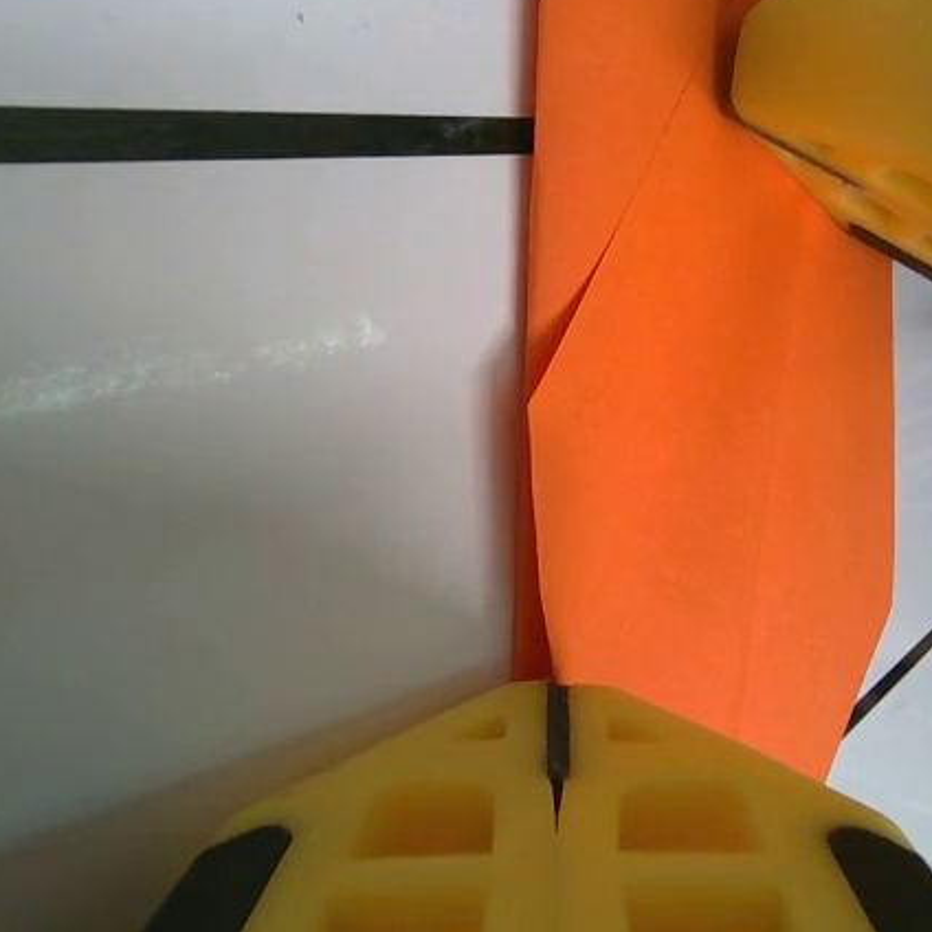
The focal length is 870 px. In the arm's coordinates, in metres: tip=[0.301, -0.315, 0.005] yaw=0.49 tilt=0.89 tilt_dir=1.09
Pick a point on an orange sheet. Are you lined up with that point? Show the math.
Orange sheet: at (708, 548)
Where the gripper would land if it went straight down: (526, 716)
Error right in the image ~ 0.033 m
Error up in the image ~ 0.015 m
Image right, in the arm's axes = (cos(yaw), sin(yaw)) = (cos(0.49), sin(0.49)) = (0.882, 0.471)
Image up, in the arm's axes = (-sin(yaw), cos(yaw)) = (-0.471, 0.882)
Move = error right * image right + error up * image up = 0.033 * (0.882, 0.471) + 0.015 * (-0.471, 0.882) = (0.022, 0.029) m
Target = tip + move = (0.301, -0.315) + (0.022, 0.029) = (0.323, -0.286) m
Length of the move = sqrt(0.022**2 + 0.029**2) = 0.036 m
Lined up (within 0.02 m)? 0.036 >= 0.02, so no
